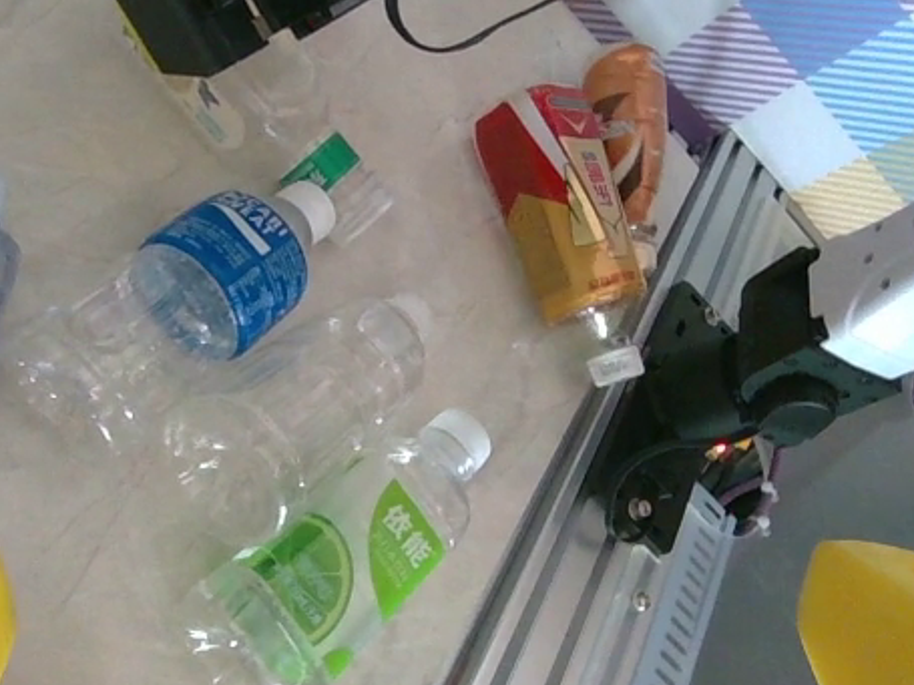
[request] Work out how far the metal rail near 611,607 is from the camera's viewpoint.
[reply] roughly 17.5 inches
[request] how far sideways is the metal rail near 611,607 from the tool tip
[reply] 4.7 inches right
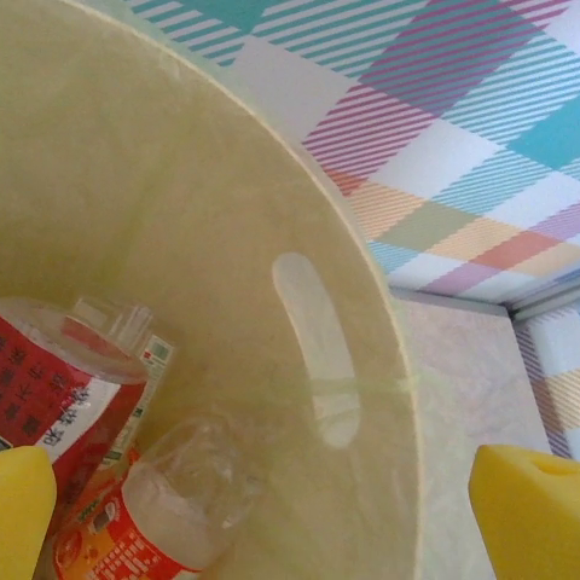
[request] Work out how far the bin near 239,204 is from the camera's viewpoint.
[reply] roughly 8.5 inches
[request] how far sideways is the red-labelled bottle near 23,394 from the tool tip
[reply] 3.3 inches left
